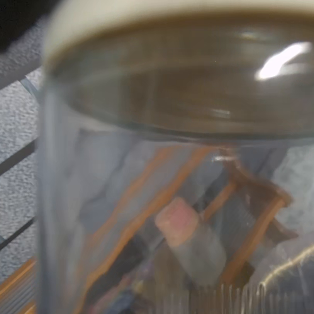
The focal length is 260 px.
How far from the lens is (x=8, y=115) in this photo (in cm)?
45.7

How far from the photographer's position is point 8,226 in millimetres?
469

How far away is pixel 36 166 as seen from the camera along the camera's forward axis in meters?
0.474

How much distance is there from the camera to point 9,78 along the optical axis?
0.453m

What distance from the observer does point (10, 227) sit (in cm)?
46.9

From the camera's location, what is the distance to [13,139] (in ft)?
1.513

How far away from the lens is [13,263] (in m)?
0.476

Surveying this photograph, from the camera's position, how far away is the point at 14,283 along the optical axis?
1.148 ft

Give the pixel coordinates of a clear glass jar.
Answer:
(239, 197)
